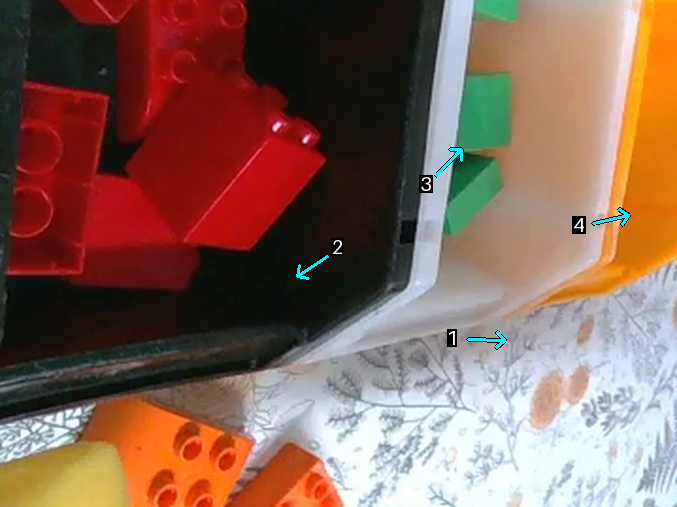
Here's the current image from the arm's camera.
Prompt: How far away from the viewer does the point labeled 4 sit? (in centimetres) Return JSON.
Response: {"estimate_cm": 39.0}

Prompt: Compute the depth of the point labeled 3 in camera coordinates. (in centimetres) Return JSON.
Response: {"estimate_cm": 29.7}

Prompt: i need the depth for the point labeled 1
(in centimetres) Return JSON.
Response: {"estimate_cm": 40.9}

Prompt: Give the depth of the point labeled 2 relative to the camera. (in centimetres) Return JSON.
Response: {"estimate_cm": 23.4}

